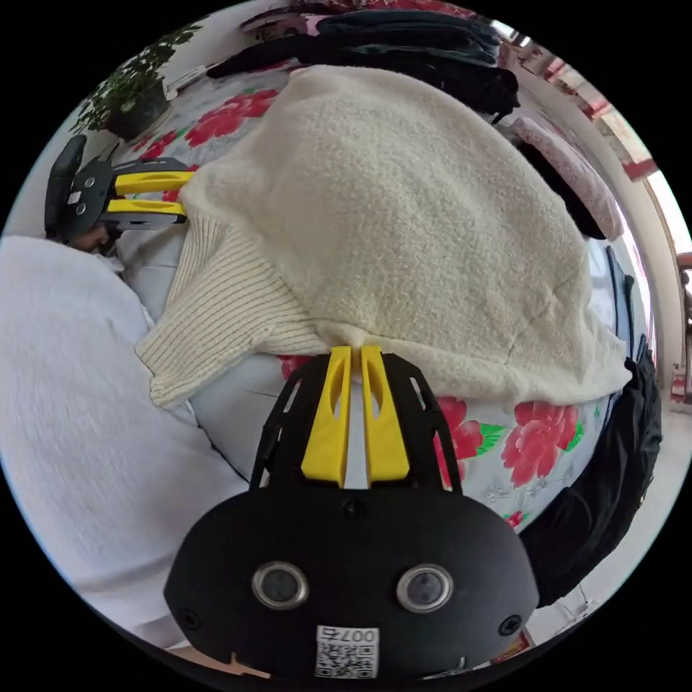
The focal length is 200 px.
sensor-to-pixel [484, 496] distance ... 178mm.
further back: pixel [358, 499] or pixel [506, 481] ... Pixel [506, 481].
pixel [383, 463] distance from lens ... 60mm.
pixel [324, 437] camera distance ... 70mm.
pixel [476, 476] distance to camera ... 177mm.
